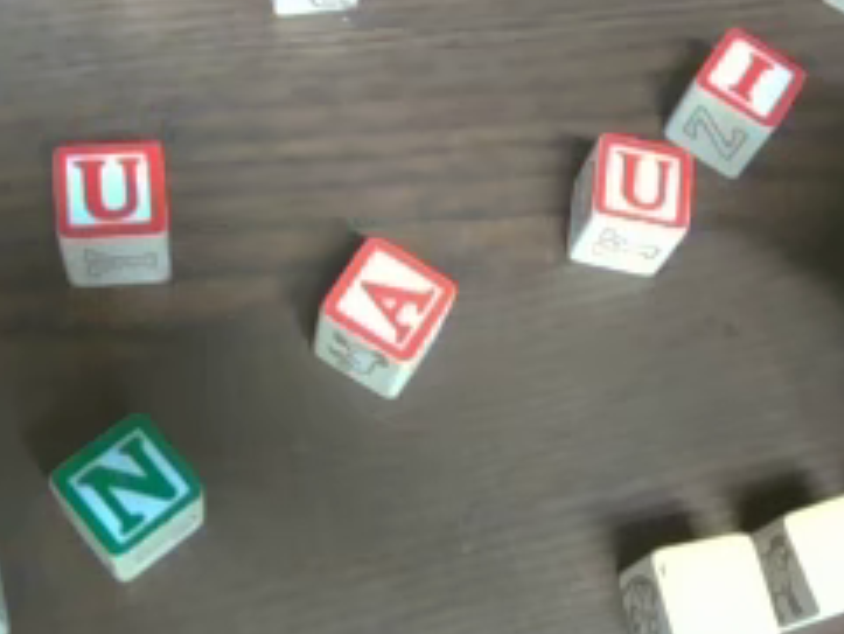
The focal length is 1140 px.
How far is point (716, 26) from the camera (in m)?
0.41
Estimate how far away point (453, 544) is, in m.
0.33
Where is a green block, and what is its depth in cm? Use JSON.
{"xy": [127, 485], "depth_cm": 28.9}
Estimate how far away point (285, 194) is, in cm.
35.9
